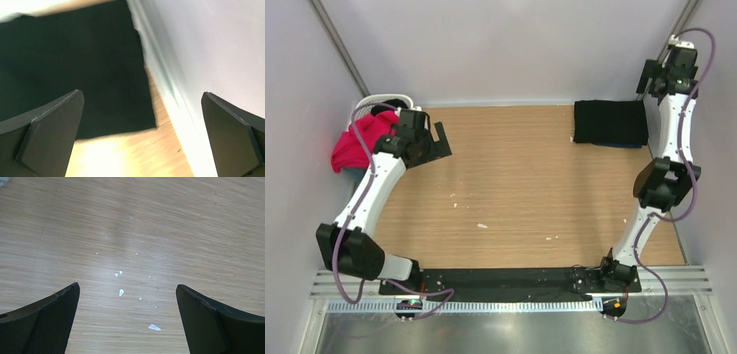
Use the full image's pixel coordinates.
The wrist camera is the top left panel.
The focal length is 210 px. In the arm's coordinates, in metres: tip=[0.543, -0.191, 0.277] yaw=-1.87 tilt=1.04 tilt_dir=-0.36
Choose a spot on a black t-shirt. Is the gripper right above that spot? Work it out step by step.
Black t-shirt: pixel (64, 66)
Where the gripper would land: (129, 101)
Gap right in the image ≈ -0.112 m
Gap up in the image ≈ 0.059 m
Image right, in the arm's axes = (cos(yaw), sin(yaw)) = (cos(-1.87), sin(-1.87)) = (-0.295, -0.956)
Image up, in the arm's axes = (-sin(yaw), cos(yaw)) = (0.956, -0.295)
Move = gap right * image right + gap up * image up = -0.112 * (-0.295, -0.956) + 0.059 * (0.956, -0.295) = (0.089, 0.090) m
Target = tip + move = (0.543, -0.191) + (0.089, 0.090) = (0.632, -0.101) m
Length of the move = sqrt(0.089^2 + 0.090^2) = 0.127 m
Lined up (within 0.02 m)? 0.127 >= 0.02, so no
